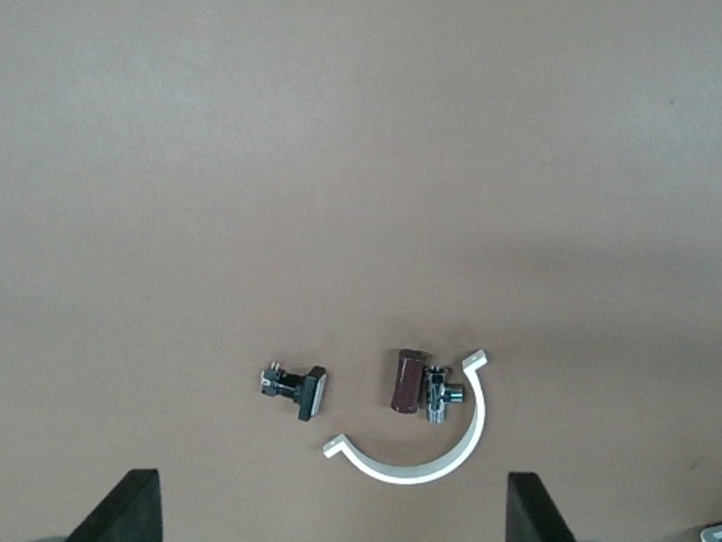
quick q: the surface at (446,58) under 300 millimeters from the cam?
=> no
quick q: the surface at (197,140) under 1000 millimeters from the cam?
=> yes
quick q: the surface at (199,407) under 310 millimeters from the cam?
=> no
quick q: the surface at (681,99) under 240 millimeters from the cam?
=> no
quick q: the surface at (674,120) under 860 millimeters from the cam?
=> yes
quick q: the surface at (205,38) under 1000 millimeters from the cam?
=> yes
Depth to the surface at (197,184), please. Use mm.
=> Looks like 592 millimeters.
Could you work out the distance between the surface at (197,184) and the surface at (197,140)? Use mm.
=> approx 43 millimeters
